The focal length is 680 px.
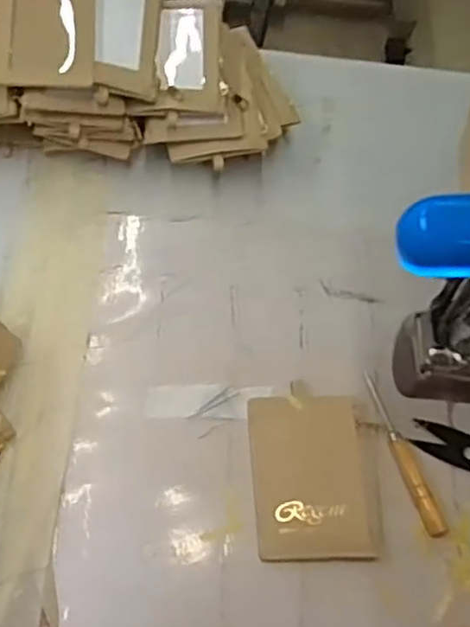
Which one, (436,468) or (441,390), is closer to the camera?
(441,390)

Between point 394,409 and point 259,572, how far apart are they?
0.150 meters

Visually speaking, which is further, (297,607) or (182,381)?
(182,381)

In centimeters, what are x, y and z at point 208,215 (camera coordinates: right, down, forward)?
(-2.4, -7.4, 54.6)

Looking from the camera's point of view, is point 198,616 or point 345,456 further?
point 345,456

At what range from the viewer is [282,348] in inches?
19.88

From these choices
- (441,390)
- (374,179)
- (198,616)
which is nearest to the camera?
(441,390)

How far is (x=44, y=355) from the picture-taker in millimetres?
466

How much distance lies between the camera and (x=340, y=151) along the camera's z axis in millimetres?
599

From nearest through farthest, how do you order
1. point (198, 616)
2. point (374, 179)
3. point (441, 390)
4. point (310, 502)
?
1. point (441, 390)
2. point (198, 616)
3. point (310, 502)
4. point (374, 179)

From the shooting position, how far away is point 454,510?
0.475 m

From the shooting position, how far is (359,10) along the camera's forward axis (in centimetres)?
169.5

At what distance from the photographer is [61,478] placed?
0.427m

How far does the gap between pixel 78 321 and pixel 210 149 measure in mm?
166

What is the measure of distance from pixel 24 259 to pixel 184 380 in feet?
0.502

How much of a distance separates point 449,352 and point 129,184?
0.298m

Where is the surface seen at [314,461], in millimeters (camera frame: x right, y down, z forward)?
(51, 101, 463)

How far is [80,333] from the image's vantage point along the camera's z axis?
18.95 inches

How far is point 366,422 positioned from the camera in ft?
1.601

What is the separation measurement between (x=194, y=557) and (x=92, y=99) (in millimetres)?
325

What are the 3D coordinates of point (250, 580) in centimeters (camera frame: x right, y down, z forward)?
(0.9, 17.1, 42.6)

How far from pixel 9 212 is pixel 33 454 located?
0.198 meters

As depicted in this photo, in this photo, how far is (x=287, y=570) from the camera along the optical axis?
0.435 metres
